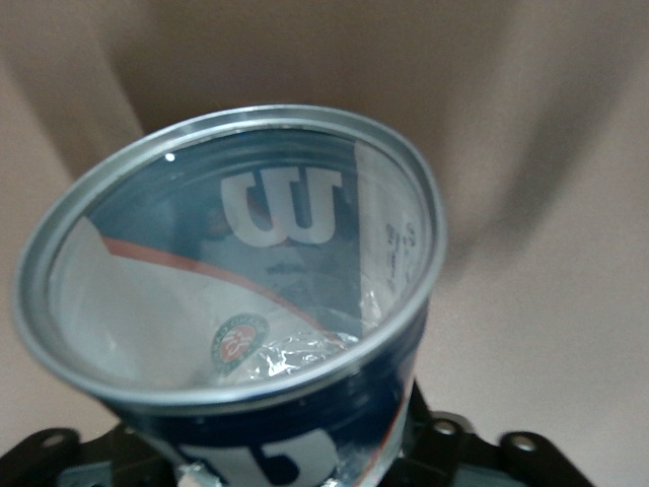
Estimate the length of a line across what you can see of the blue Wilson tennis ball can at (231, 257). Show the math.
Real span ≈ 8.8 cm
Edge pixels: (184, 467), (266, 107)
Span in pixels = √((266 - 184)² + (467 - 107)²) = 369 px
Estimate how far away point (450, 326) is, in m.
0.17
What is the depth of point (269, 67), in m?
0.09
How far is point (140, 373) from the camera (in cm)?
11.0
